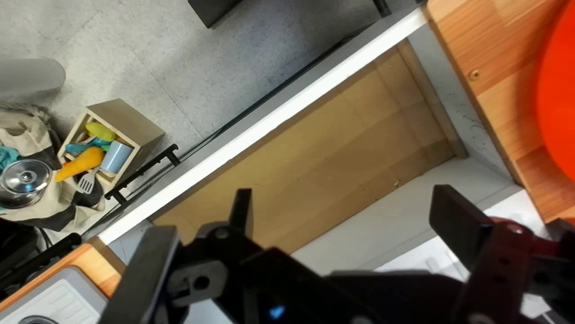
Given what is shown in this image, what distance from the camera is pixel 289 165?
1.141 feet

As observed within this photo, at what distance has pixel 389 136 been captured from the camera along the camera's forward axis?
13.38 inches

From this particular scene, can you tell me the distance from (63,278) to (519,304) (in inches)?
12.96

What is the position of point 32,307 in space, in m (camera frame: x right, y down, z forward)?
(-0.225, 0.128, 0.292)

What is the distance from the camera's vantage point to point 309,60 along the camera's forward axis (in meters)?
0.769

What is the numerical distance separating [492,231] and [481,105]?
14.7 centimetres

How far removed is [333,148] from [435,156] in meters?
0.110

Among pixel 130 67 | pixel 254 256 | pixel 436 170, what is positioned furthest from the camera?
pixel 130 67

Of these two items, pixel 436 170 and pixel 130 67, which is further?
pixel 130 67

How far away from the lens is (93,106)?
71.0 centimetres

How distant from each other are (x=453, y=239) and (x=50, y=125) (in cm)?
98.7

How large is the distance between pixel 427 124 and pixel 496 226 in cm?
23.1

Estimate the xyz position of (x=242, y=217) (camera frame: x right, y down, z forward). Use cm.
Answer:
(-1.7, 2.1, 12.6)

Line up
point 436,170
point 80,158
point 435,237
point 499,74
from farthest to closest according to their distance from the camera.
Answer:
point 80,158 → point 436,170 → point 435,237 → point 499,74

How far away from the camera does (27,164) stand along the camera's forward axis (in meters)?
0.746

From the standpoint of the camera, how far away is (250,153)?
1.120 feet

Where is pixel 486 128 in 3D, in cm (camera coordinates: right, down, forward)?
(15.2, -2.6, 25.2)

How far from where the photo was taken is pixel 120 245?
31.4 centimetres

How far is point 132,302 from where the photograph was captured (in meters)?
0.083

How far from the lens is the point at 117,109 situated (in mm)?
767

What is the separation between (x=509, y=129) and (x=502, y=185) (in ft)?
0.179

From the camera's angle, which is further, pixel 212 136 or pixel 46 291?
pixel 212 136

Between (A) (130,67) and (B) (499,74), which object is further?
(A) (130,67)
